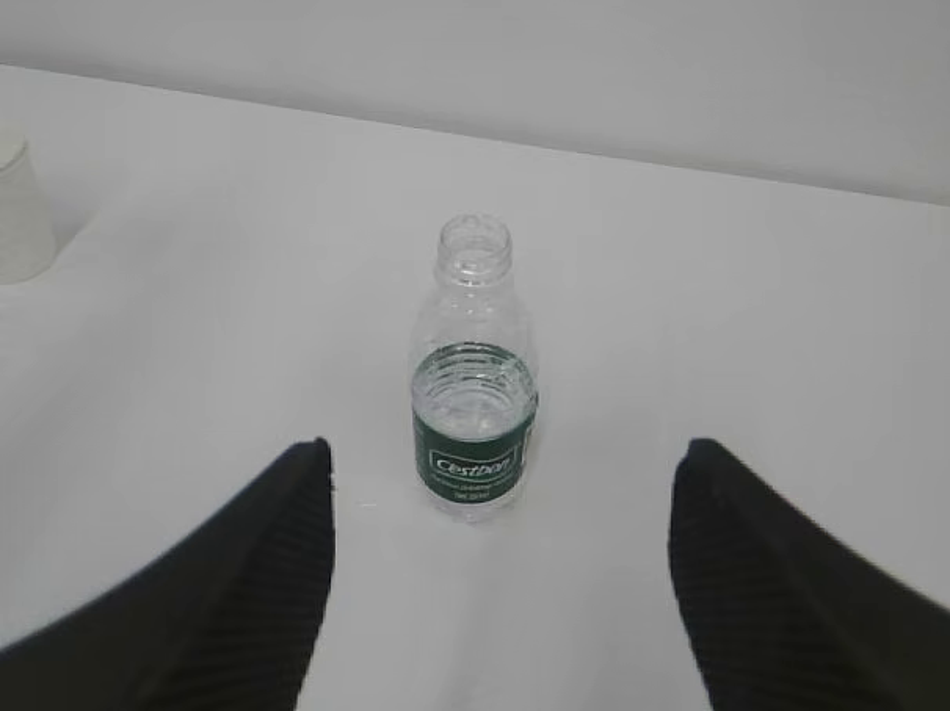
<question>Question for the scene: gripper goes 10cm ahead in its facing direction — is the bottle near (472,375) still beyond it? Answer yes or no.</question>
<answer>yes</answer>
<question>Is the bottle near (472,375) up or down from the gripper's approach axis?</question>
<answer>down</answer>
